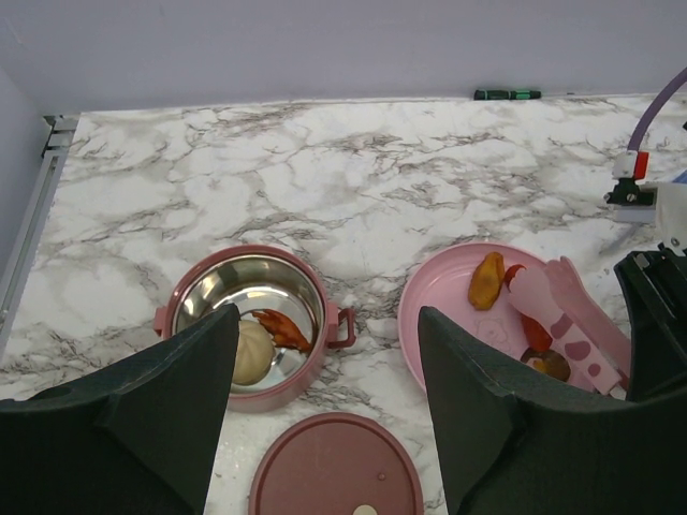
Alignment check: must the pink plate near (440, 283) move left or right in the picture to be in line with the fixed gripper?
left
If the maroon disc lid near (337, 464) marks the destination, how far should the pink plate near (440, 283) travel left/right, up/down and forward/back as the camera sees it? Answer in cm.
11.1 left, 15.4 down, 9.3 back
